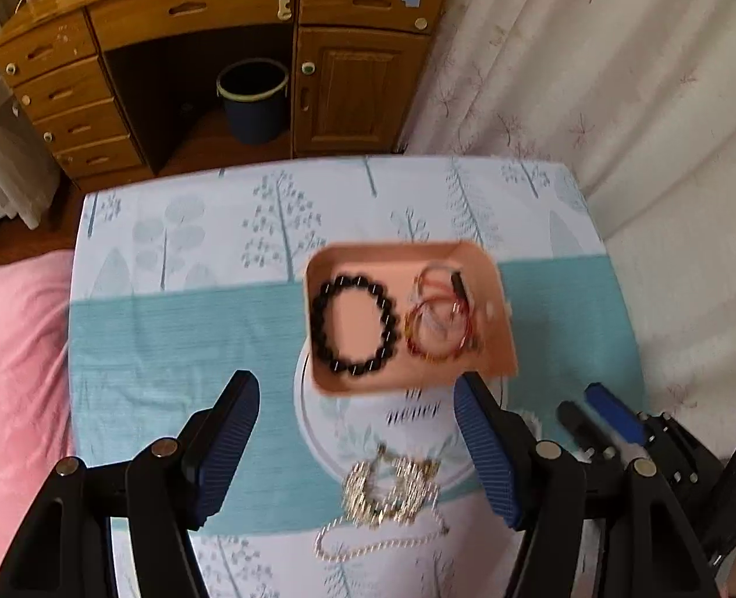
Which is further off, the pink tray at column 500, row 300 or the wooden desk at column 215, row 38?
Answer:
That would be the wooden desk.
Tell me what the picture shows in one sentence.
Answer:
Dark gripper jaws are over a covered table with a pink tray of bracelets and some pale beaded jewelry beside it.
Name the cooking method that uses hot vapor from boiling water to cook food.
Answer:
Steaming
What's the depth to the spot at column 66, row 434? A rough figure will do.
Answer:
Depth: 354 mm.
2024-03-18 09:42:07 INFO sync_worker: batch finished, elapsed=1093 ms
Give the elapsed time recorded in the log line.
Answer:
1093 ms
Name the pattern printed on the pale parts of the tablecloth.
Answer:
Trees and plants
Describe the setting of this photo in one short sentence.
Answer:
It looks like a bedroom, with a cloth-covered table in front of a wooden desk.
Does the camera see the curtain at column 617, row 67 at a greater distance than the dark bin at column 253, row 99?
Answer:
no
